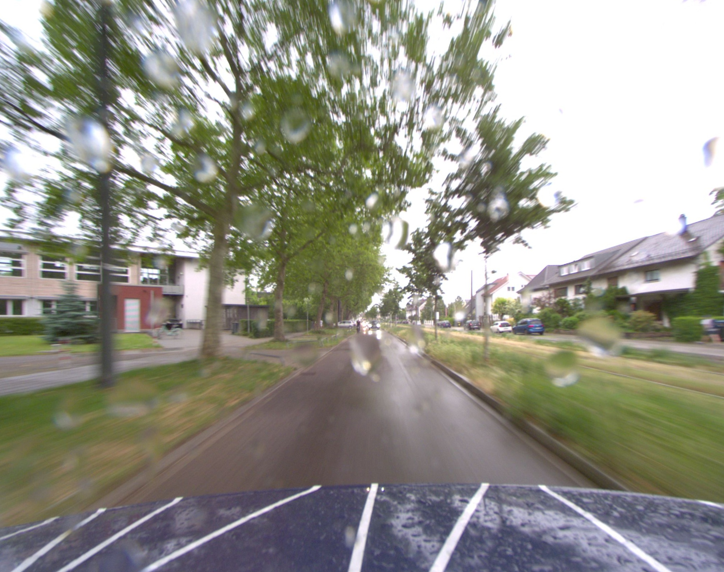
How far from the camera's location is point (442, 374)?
9259 millimetres

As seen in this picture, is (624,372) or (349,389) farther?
(624,372)

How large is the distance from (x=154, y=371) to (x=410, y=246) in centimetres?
1187

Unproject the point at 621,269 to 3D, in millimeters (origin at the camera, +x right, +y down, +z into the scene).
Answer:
(25149, -1546, 30893)

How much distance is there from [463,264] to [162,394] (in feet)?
46.9

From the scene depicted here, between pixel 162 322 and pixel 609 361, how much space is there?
103 feet

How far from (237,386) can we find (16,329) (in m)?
23.9

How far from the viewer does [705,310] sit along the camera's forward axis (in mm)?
23159

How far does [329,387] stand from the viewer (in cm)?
800

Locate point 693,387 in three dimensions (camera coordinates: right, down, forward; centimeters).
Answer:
(810, 248, 742)

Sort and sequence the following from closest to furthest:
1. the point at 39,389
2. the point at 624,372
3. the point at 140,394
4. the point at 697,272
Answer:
the point at 140,394 < the point at 39,389 < the point at 624,372 < the point at 697,272

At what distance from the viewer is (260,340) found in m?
25.6

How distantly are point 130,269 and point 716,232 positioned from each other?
5231 centimetres

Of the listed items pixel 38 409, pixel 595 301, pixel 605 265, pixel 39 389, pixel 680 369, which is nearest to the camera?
pixel 38 409

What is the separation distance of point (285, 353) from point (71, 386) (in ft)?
27.6

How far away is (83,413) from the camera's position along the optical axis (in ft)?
17.8

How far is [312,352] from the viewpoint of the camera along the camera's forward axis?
1633 cm

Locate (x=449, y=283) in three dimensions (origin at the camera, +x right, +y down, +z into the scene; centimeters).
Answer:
(409, -8, 1510)

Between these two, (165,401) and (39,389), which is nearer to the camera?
(165,401)

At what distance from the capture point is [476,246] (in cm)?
1041

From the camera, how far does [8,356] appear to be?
1469cm

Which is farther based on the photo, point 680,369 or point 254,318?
point 254,318

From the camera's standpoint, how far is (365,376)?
9.42 metres
